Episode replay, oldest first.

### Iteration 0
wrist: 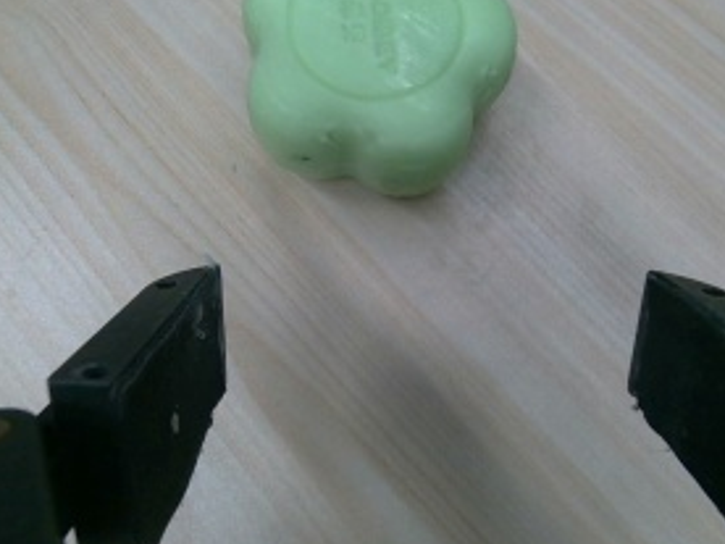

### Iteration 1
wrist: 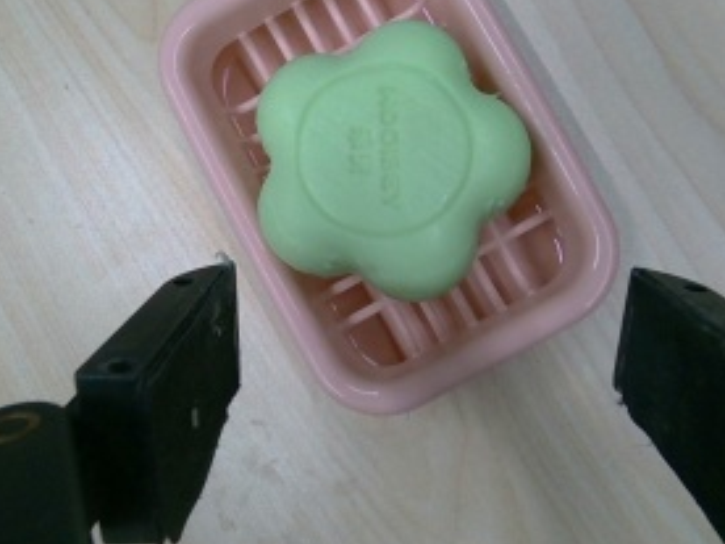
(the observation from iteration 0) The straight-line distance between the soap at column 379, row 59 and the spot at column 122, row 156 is 78 millimetres.
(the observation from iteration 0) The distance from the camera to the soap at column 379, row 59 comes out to 122 millimetres.
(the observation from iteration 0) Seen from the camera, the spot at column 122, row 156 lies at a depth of 155 millimetres.
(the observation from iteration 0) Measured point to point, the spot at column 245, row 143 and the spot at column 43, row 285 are 64 millimetres apart.
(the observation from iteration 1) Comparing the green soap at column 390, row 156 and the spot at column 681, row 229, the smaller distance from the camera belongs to the green soap at column 390, row 156.
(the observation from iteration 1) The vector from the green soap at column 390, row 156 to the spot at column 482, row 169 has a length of 20 millimetres.
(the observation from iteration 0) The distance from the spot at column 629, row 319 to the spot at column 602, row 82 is 68 millimetres.
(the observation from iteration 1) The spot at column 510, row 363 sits 173 millimetres from the camera.
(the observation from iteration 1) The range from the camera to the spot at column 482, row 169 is 124 millimetres.
